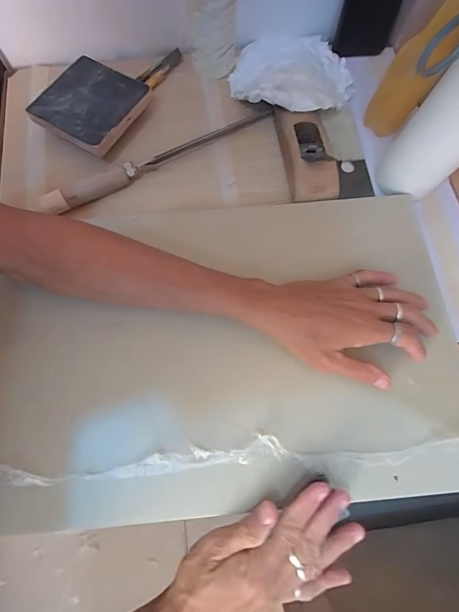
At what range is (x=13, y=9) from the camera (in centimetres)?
37.2

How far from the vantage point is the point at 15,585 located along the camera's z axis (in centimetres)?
116.9

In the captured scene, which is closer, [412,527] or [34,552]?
[412,527]

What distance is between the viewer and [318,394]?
34.7cm

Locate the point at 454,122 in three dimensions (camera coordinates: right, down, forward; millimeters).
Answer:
(215, -178, 300)

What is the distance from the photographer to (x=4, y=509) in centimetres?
29.7

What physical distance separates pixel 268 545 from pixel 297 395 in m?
0.128

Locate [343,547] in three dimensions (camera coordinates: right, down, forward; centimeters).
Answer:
(9.7, 20.5, 30.4)

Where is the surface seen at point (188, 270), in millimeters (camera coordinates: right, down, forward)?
(-41, -37, 309)

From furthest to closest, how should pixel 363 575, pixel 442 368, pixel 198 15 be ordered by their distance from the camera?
pixel 363 575
pixel 198 15
pixel 442 368

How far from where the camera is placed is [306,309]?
0.309 meters

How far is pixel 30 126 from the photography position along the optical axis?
401mm

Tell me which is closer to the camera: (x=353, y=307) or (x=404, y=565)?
(x=353, y=307)

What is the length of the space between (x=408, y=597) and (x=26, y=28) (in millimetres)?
1258

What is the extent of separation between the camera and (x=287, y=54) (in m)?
0.456

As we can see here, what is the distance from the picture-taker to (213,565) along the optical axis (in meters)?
0.286

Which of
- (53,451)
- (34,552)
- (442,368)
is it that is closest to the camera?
(53,451)

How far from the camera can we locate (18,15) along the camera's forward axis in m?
0.382

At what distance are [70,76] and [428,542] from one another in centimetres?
136.1

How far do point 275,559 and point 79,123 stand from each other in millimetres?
496

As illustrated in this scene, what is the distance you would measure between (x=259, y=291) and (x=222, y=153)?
9.22 inches

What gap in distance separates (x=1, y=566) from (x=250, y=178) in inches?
61.49
